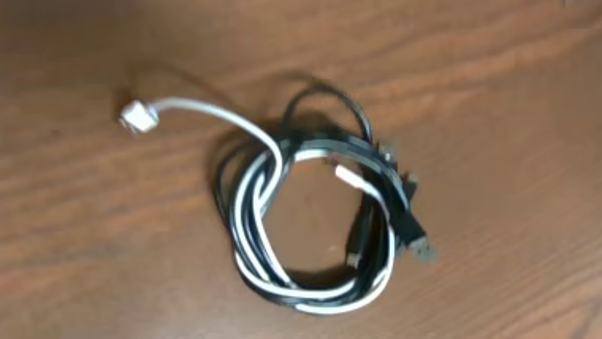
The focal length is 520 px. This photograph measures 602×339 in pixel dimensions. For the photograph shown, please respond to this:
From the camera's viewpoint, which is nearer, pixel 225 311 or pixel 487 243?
pixel 225 311

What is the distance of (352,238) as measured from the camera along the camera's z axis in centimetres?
32.8

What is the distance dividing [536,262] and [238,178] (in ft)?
0.739

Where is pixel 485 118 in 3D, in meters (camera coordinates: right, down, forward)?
(0.134, -0.037, 0.374)

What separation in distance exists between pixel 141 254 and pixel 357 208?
0.135m

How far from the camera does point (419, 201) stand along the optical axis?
34.7 cm

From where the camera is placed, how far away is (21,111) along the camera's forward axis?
28.6cm

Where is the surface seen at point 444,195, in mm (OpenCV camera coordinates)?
(99, 18, 353)

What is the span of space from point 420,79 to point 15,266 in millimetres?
276

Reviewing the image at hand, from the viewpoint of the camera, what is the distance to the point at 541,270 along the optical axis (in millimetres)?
366

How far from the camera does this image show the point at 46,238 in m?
0.278

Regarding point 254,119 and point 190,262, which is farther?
point 254,119

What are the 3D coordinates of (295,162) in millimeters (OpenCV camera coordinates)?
(-3, -4, 323)

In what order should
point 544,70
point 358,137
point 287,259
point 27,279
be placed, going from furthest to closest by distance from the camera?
point 544,70, point 358,137, point 287,259, point 27,279

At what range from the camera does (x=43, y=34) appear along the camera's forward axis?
0.974ft

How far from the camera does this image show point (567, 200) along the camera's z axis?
38.4 cm

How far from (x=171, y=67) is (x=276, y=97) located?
0.065 metres

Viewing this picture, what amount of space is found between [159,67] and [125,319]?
0.147 metres

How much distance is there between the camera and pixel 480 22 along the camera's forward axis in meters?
0.387

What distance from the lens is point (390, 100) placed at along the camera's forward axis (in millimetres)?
354

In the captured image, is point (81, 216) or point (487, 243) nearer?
point (81, 216)

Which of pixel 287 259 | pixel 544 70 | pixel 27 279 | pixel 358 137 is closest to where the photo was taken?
pixel 27 279

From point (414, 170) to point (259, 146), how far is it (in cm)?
10.8
